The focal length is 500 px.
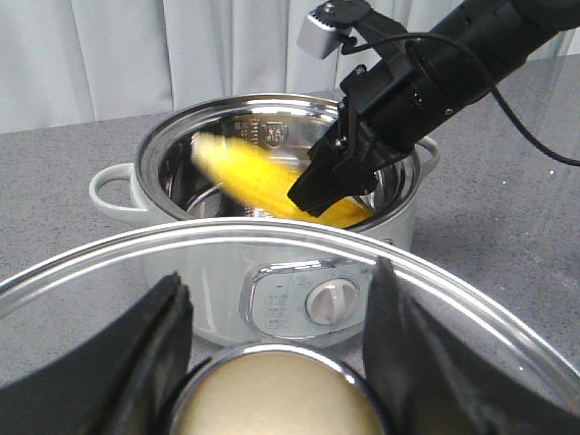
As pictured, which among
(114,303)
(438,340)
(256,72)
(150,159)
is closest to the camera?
(438,340)

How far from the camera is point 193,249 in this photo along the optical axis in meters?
0.288

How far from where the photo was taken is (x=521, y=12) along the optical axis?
0.290 m

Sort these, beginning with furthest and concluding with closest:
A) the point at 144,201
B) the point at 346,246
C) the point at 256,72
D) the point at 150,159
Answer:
1. the point at 256,72
2. the point at 150,159
3. the point at 144,201
4. the point at 346,246

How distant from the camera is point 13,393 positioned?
0.069m

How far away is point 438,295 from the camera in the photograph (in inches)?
7.42

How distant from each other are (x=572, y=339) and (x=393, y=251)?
332mm

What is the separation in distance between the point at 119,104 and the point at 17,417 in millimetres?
726

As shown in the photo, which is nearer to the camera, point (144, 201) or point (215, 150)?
point (144, 201)

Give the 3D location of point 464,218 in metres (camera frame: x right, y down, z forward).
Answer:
(0.201, 0.001, 0.580)

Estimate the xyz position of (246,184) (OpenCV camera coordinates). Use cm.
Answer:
(-3.9, -2.9, 44.0)

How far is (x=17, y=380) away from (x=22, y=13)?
0.669 metres

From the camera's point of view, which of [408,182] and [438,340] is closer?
[438,340]

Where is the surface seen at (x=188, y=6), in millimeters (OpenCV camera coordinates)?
(-139, -288, 679)

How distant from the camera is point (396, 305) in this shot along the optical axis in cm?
11.1

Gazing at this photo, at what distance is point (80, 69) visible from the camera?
67.8cm

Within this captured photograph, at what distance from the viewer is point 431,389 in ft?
0.281

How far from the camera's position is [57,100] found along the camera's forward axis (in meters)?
0.693

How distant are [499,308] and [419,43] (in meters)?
0.212

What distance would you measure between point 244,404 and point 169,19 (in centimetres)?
67.7

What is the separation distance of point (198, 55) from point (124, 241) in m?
0.605

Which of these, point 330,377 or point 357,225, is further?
point 357,225

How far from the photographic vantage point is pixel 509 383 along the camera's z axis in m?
0.079
